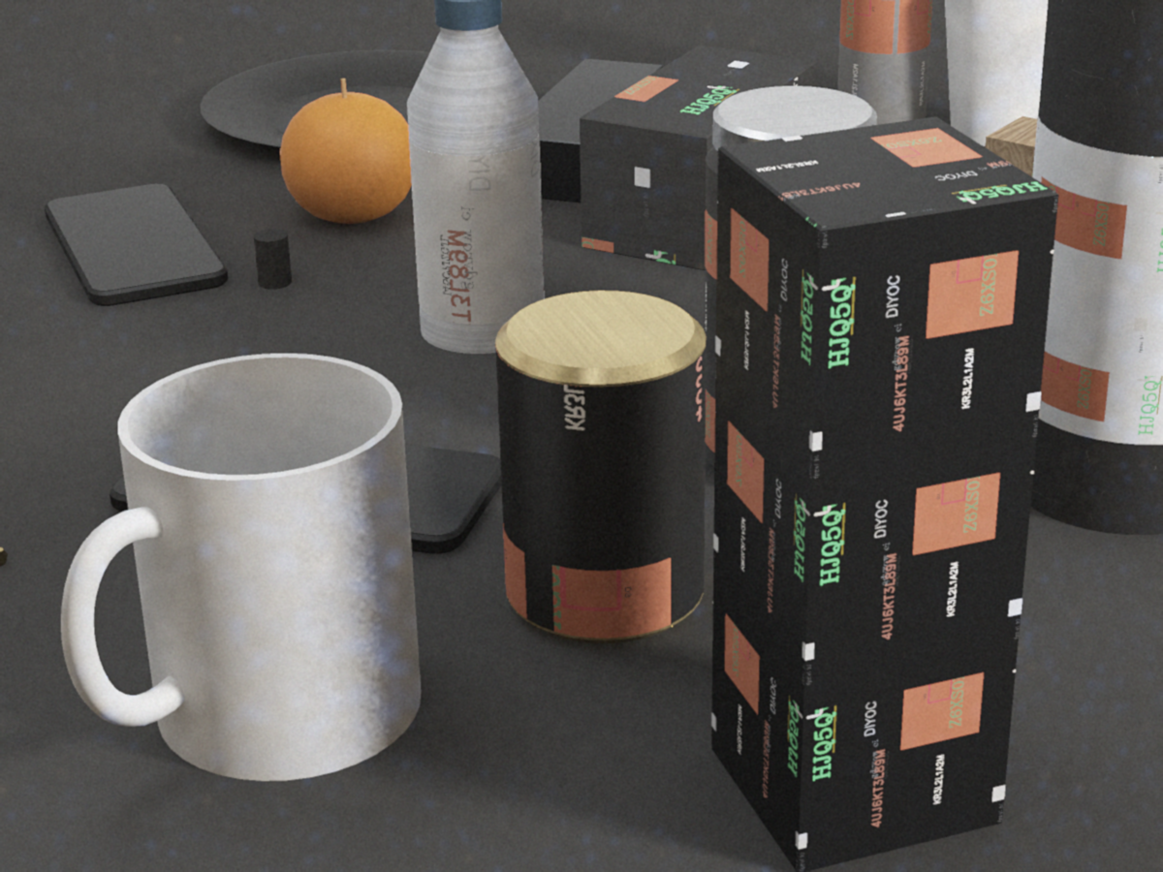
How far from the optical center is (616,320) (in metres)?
0.736

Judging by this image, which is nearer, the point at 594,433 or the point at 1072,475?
the point at 594,433

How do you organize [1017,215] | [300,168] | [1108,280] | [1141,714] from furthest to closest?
[300,168], [1108,280], [1141,714], [1017,215]

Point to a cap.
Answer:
(272, 259)

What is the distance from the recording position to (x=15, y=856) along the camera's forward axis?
0.649 meters

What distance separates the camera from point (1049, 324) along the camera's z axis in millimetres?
796

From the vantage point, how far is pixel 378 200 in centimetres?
109.8

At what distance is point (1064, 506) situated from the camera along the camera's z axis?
0.819 metres

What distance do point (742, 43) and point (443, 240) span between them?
52.0cm

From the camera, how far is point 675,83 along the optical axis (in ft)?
3.610

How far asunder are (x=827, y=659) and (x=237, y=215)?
0.626 m

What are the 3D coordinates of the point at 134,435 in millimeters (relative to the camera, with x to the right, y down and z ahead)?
(-146, 0, 677)

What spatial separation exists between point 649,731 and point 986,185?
23.5cm

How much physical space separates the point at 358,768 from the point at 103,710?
86mm

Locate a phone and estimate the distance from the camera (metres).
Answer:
[134, 244], 1.083 metres

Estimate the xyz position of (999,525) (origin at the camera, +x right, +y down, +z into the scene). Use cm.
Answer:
(12.1, 2.6, 60.1)

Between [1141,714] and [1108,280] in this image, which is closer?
[1141,714]

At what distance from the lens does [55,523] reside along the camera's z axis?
83.8 cm

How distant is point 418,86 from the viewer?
938 millimetres
